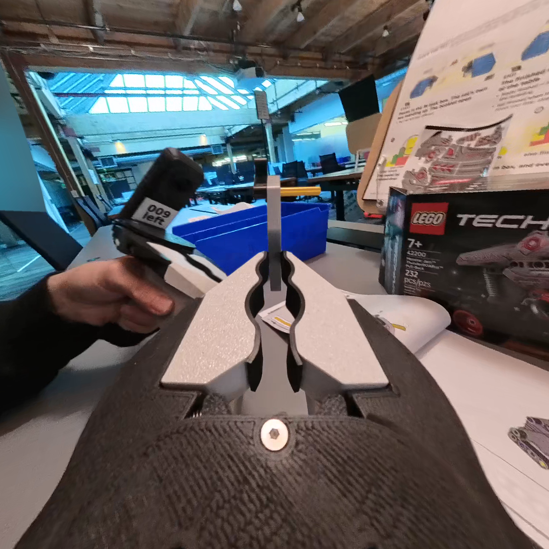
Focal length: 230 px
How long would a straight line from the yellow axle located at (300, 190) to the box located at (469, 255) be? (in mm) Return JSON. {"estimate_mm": 172}
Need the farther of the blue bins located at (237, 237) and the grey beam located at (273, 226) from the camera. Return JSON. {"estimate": "blue bins"}
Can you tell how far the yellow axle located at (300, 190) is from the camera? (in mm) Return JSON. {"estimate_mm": 146}
